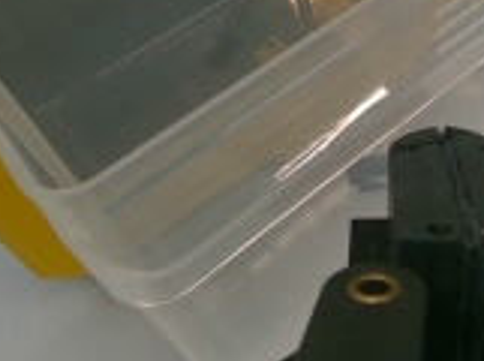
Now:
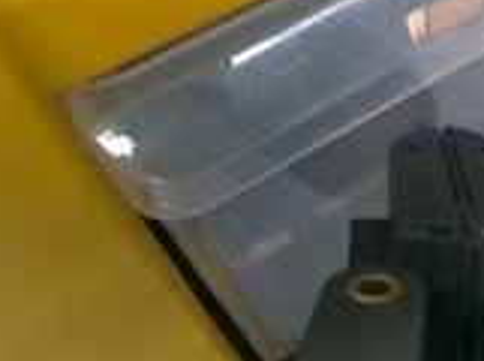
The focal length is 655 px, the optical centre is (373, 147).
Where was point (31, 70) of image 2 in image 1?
out of view
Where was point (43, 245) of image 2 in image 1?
out of view
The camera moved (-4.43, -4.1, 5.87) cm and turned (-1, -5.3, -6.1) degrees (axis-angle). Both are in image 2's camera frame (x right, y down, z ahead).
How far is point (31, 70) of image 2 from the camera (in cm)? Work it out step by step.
In image 1: out of view, so can't triangulate
Estimated depth ~ 6.0 cm
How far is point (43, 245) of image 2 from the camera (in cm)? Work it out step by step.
In image 1: out of view, so can't triangulate
Estimated depth ~ 6.7 cm
